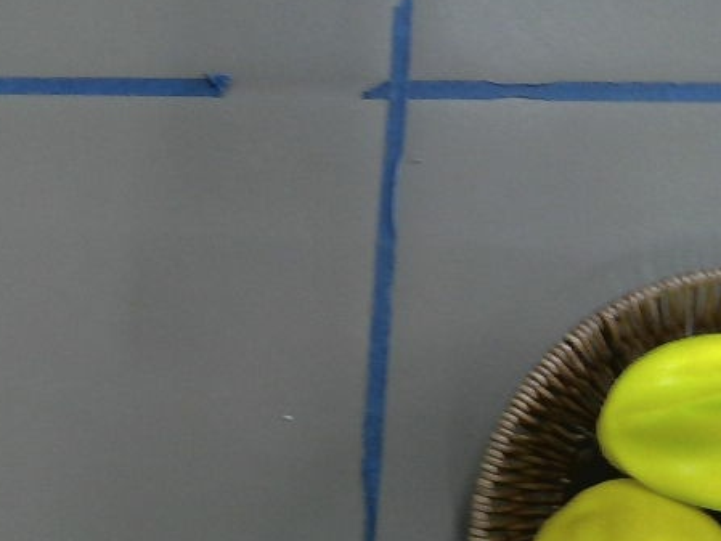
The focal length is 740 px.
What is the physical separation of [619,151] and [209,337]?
0.218 metres

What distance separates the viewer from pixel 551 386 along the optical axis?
0.991 ft

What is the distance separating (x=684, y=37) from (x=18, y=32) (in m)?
0.338

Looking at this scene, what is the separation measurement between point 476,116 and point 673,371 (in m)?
0.157

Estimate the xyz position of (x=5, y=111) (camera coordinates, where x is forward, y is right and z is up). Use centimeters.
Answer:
(37.9, -18.5, 8.3)

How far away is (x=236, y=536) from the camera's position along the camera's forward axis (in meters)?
0.344

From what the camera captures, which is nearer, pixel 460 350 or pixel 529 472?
pixel 529 472

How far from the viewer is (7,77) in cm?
38.2

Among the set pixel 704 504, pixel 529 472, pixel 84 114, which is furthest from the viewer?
pixel 84 114

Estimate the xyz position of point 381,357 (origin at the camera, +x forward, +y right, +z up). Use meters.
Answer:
(0.356, 0.010, -0.042)

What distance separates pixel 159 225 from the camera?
368 millimetres

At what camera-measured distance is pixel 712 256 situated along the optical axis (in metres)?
0.360

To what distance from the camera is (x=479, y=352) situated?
35.5 cm

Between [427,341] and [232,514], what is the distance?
125 millimetres

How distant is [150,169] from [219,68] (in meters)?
0.063

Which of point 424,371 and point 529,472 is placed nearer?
point 529,472

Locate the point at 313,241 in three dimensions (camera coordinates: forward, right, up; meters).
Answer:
(0.365, -0.023, 0.014)

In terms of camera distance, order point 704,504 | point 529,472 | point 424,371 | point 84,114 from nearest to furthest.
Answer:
point 704,504, point 529,472, point 424,371, point 84,114

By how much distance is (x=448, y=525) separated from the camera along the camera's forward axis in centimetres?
34.2

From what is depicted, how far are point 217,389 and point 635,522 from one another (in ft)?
0.628

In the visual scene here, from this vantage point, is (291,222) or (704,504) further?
(291,222)

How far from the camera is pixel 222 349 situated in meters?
0.358

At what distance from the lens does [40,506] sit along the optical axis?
1.142ft
